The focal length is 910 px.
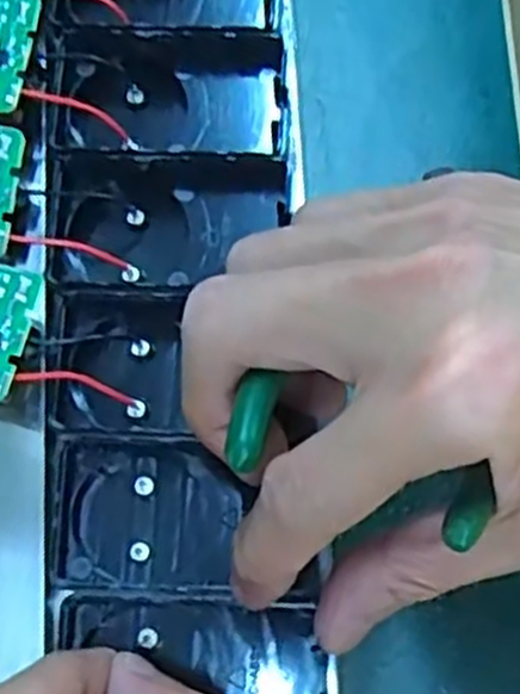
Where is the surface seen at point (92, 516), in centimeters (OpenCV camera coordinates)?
(-4.8, 4.9, 26.1)

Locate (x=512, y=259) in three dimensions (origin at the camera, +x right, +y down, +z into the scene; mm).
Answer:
(54, -18, 192)

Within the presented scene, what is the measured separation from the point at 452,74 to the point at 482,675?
231 mm

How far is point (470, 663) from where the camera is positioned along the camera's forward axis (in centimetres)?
29.9

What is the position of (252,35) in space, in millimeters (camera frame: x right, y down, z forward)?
(-2, -96, 290)

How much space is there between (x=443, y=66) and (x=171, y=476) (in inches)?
8.09

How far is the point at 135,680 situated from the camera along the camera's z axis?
8.59 inches

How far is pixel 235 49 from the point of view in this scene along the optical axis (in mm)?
293

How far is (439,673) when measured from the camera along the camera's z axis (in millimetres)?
299

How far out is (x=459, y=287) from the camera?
18.7 cm

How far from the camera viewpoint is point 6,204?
265 millimetres

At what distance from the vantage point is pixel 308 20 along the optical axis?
37.6 cm

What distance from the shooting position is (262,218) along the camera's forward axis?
29.5cm

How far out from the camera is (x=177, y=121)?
310 millimetres
